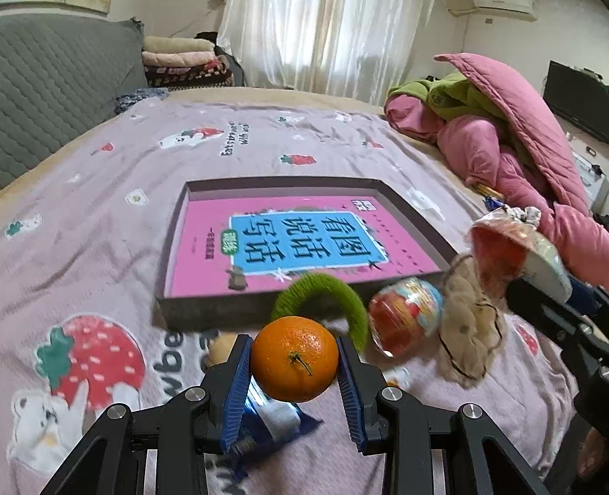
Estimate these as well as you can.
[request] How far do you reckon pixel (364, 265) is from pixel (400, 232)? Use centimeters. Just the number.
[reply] 10.1
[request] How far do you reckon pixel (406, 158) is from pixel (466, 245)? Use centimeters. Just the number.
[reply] 35.3
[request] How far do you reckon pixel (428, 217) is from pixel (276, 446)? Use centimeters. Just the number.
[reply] 39.1
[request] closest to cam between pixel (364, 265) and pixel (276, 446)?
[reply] pixel (276, 446)
